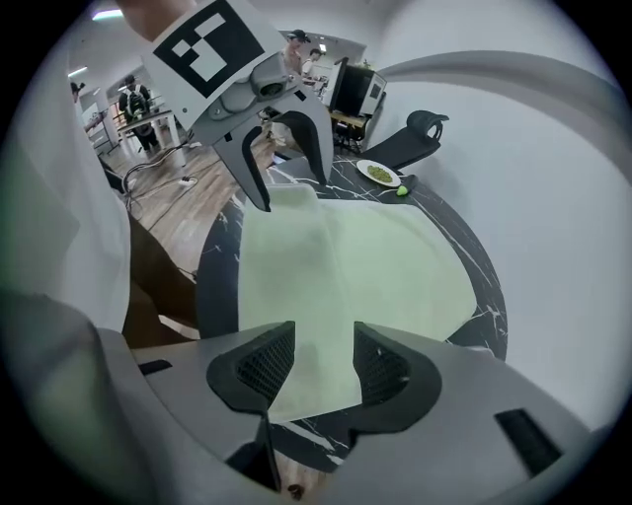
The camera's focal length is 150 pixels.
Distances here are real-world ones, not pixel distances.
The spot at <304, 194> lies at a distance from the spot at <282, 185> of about 0.054 m.
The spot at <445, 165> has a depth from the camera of 0.663 m.
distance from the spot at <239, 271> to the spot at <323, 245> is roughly 0.128 m
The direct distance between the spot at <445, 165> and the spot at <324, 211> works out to 0.942 m.
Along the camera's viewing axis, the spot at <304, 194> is 0.288 m out.
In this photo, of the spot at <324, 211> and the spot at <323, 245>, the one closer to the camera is the spot at <323, 245>.
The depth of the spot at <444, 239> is 0.324 m.
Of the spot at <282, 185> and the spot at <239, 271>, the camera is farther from the spot at <282, 185>.
